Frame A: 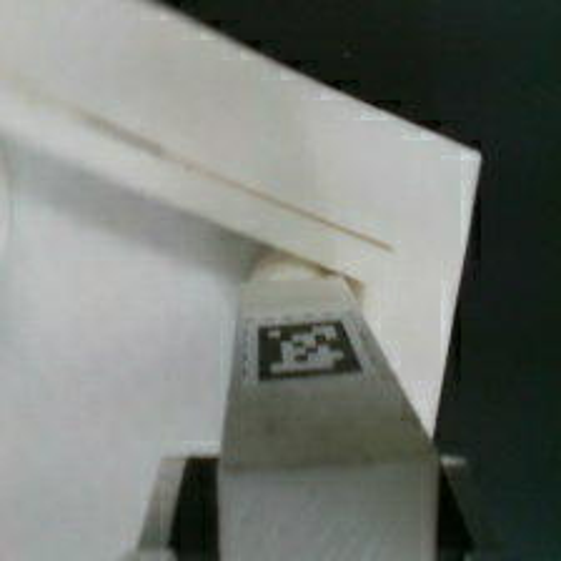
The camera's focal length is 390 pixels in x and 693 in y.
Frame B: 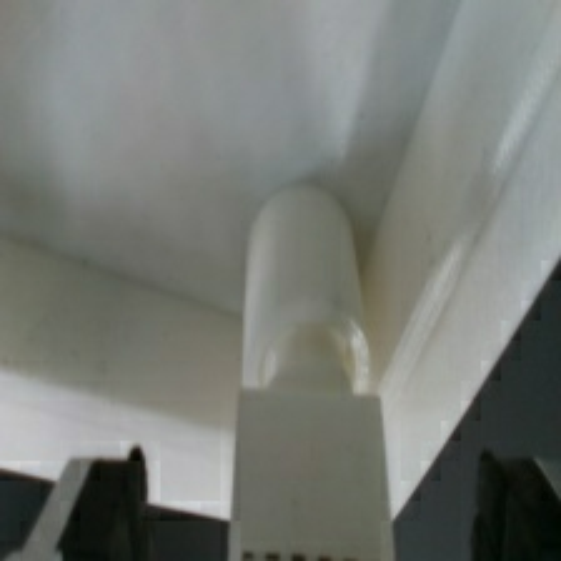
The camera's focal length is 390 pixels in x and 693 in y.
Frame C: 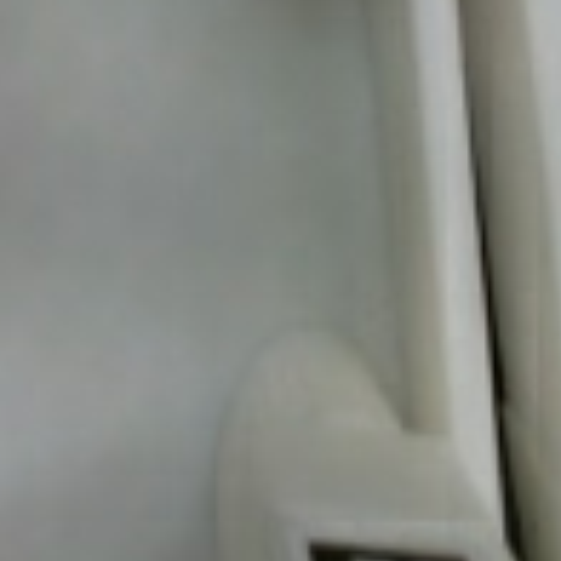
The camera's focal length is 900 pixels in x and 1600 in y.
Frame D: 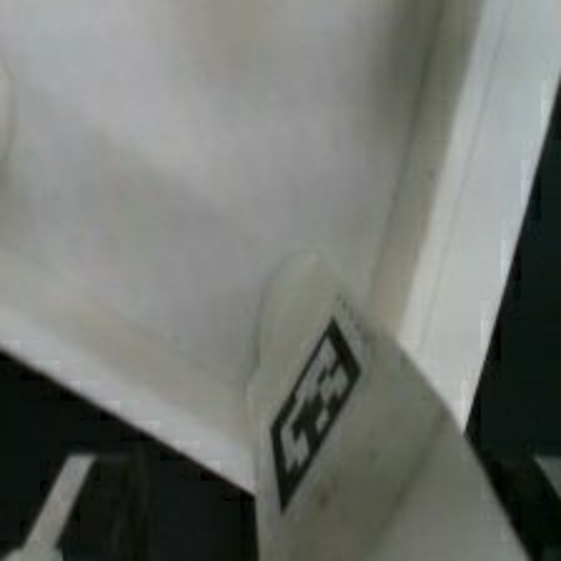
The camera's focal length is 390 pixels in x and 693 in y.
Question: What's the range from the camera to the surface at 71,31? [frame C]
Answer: approximately 14.8 centimetres

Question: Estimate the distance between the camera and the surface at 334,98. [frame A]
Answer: approximately 11.3 centimetres

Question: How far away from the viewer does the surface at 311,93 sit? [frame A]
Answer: approximately 11.2 centimetres

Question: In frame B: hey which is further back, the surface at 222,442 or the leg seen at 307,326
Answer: the surface at 222,442

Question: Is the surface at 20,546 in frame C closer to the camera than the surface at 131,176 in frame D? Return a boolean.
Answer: false

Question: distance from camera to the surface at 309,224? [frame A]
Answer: approximately 11.7 centimetres

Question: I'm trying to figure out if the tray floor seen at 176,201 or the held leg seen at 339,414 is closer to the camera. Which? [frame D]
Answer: the held leg

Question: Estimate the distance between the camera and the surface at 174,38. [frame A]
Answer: approximately 11.0 centimetres

